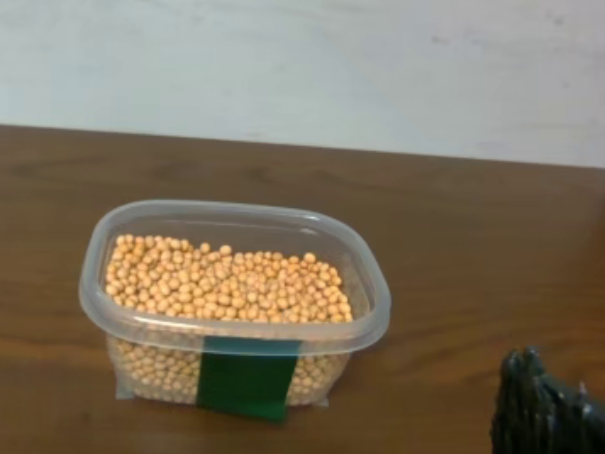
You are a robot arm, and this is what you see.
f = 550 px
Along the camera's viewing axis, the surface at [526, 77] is 66 centimetres out.
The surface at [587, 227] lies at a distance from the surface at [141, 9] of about 49 centimetres.
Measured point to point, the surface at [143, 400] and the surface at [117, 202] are 22 centimetres apart.
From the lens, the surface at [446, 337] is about 40 centimetres away.
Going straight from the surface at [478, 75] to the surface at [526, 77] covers 6 centimetres.
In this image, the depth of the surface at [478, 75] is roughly 65 centimetres.
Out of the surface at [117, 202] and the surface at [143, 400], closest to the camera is the surface at [143, 400].
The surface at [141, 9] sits 53 centimetres from the camera.
